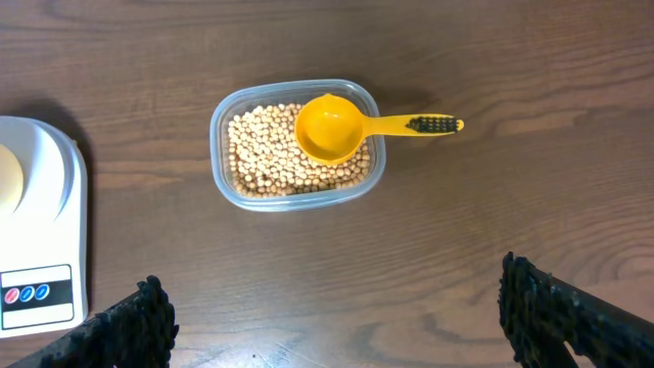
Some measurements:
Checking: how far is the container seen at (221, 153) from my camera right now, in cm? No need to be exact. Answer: 31
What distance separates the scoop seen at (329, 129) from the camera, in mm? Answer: 322
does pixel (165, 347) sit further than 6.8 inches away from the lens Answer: no
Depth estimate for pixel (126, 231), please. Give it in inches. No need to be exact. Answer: 14
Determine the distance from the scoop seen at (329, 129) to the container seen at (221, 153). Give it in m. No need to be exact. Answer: 0.10
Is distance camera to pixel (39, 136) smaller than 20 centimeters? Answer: no
